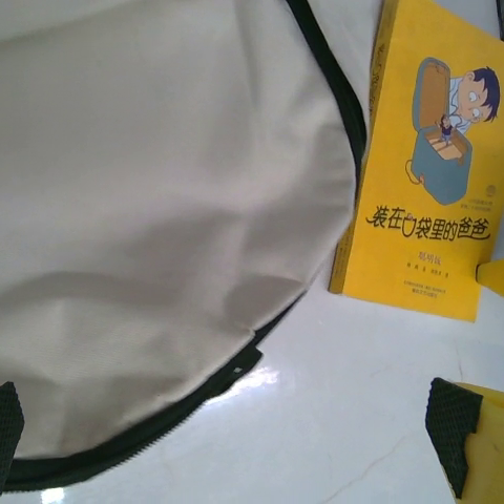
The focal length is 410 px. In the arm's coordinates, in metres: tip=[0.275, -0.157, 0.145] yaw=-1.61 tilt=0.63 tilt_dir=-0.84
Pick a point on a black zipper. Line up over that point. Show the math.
Black zipper: at (40, 473)
Where the gripper would land: (126, 335)
Gap right in the image: about -0.036 m
Gap up in the image: about -0.037 m
Image right, in the arm's axes = (cos(yaw), sin(yaw)) = (cos(-1.61), sin(-1.61)) = (-0.039, -0.999)
Image up, in the arm's axes = (-sin(yaw), cos(yaw)) = (0.999, -0.039)
Move = gap right * image right + gap up * image up = -0.036 * (-0.039, -0.999) + (-0.037) * (0.999, -0.039) = (-0.036, 0.037) m
Target = tip + move = (0.275, -0.157) + (-0.036, 0.037) = (0.239, -0.120) m
Distance to move = sqrt((-0.036)^2 + 0.037^2) = 0.052 m
Lined up before moving (within 0.02 m)? 0.052 >= 0.02, so no
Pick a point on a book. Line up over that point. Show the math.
Book: at (450, 104)
Where the gripper would land: (126, 335)
Gap right in the image: about 0.243 m
Gap up in the image: about 0.134 m
Image right, in the arm's axes = (cos(yaw), sin(yaw)) = (cos(-1.61), sin(-1.61)) = (-0.039, -0.999)
Image up, in the arm's axes = (-sin(yaw), cos(yaw)) = (0.999, -0.039)
Move = gap right * image right + gap up * image up = 0.243 * (-0.039, -0.999) + 0.134 * (0.999, -0.039) = (0.124, -0.248) m
Target = tip + move = (0.275, -0.157) + (0.124, -0.248) = (0.399, -0.405) m
Distance to move = sqrt(0.124^2 + (-0.248)^2) = 0.277 m
Lined up before moving (within 0.02 m)? 0.277 >= 0.02, so no
